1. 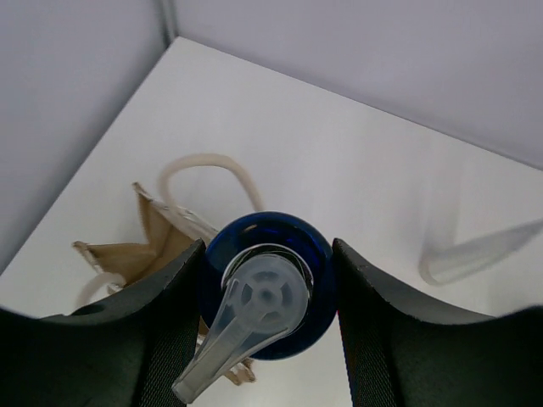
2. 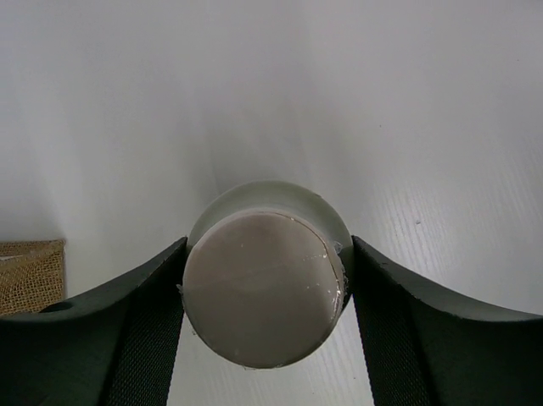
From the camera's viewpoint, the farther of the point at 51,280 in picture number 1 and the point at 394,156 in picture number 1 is the point at 394,156 in picture number 1.
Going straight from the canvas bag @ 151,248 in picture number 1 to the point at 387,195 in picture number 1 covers 41 centimetres.
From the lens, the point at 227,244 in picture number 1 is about 12 centimetres away.
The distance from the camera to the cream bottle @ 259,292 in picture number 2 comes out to 10 centimetres.
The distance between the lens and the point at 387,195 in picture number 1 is 58 centimetres.
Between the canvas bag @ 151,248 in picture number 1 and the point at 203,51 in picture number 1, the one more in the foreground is the canvas bag @ 151,248 in picture number 1.
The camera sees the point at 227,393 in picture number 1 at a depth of 43 centimetres.
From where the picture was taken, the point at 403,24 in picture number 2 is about 24 centimetres away.
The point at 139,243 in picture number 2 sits 26 centimetres from the camera.
